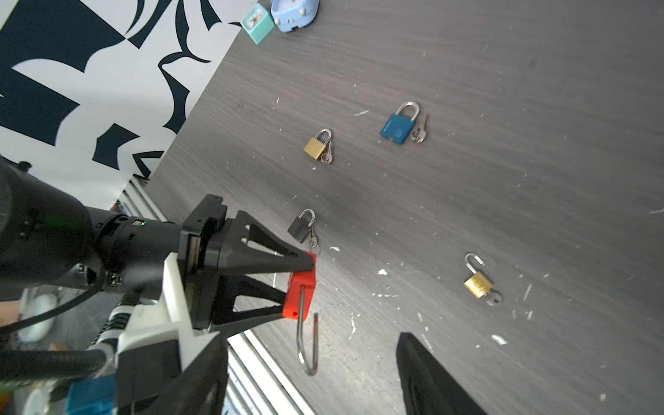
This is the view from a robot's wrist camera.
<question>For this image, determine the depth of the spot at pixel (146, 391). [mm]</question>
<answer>Somewhere near 100mm.</answer>
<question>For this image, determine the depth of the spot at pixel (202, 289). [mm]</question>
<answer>Somewhere near 172mm.</answer>
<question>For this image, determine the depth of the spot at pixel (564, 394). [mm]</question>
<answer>Somewhere near 255mm.</answer>
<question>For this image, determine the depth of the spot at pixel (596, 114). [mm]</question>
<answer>Somewhere near 303mm.</answer>
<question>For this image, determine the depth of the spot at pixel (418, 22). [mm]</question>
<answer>Somewhere near 419mm.</answer>
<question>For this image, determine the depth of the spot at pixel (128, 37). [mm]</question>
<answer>Somewhere near 498mm.</answer>
